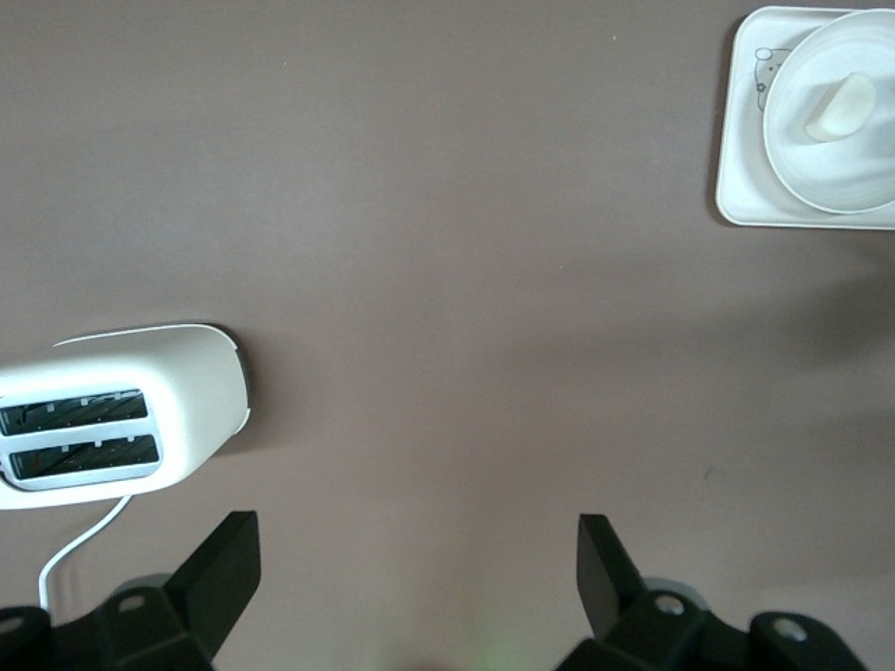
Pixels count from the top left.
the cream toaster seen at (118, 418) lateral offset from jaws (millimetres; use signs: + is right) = -294
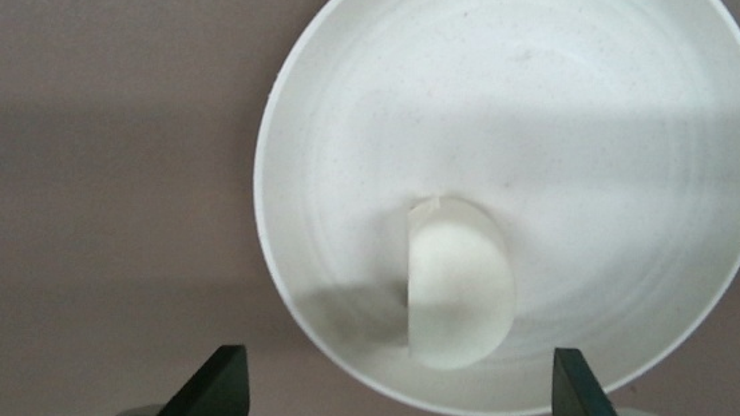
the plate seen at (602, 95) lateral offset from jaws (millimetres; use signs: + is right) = +79
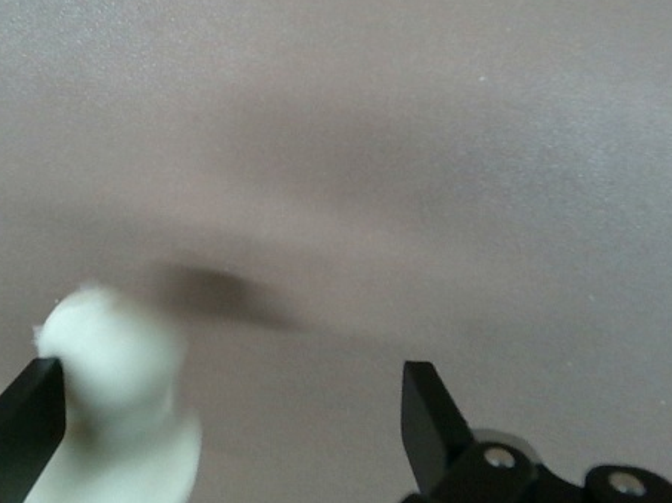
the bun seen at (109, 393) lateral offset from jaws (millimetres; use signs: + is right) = -32
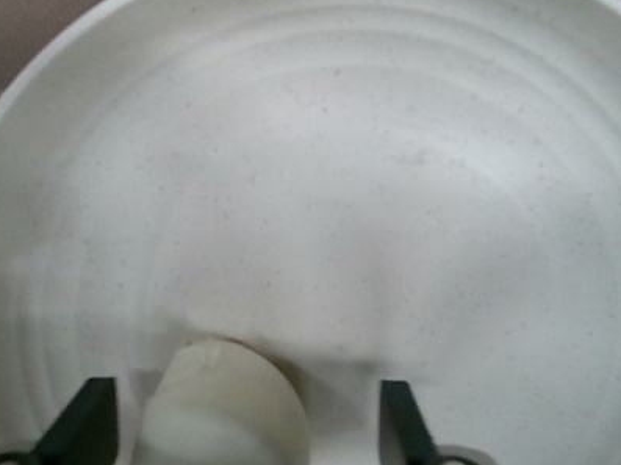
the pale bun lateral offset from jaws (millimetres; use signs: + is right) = -3
